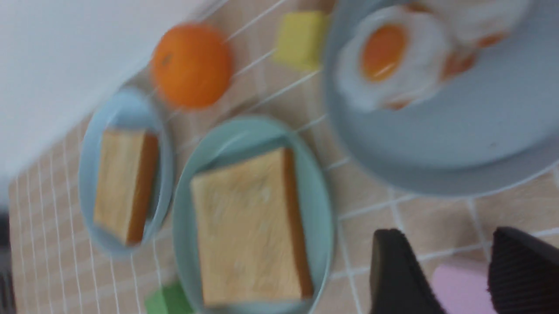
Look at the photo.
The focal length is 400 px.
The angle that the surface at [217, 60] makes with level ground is 88 deg.
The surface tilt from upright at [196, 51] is 23 deg.
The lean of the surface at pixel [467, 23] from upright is 74 deg.
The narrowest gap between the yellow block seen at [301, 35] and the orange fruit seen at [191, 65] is 8.2 cm.
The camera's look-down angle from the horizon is 50 deg.
